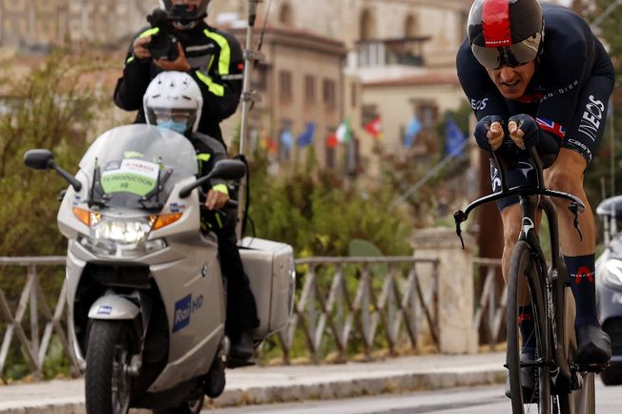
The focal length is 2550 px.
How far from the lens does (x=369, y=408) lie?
16191 mm

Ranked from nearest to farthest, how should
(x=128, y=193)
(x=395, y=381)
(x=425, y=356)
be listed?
(x=128, y=193), (x=395, y=381), (x=425, y=356)

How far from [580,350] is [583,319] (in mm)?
220

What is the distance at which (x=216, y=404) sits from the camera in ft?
54.9

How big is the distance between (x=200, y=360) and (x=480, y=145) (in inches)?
186

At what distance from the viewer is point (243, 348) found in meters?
13.8

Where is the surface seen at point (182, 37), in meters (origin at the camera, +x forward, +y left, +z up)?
(13.88, 0.70, 0.92)

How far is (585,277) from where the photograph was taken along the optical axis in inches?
366

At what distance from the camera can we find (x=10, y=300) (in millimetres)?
22368

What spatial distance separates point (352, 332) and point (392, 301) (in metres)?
0.55

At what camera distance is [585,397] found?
907 centimetres

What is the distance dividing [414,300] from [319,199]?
808cm

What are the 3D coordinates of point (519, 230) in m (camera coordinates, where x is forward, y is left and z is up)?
(9.04, -0.74, -0.08)

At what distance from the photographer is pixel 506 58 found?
9042 millimetres

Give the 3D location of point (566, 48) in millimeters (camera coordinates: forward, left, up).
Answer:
(9264, -931, 579)

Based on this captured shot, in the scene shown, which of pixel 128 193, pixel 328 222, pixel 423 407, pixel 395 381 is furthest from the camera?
pixel 328 222

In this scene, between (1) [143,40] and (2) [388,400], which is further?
(2) [388,400]

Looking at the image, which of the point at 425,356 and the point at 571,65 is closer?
the point at 571,65

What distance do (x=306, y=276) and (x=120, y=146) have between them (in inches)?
386

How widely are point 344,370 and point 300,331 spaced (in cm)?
349

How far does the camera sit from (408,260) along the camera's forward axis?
24541 millimetres

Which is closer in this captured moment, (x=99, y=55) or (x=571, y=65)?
(x=571, y=65)

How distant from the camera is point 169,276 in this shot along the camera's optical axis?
1289 cm
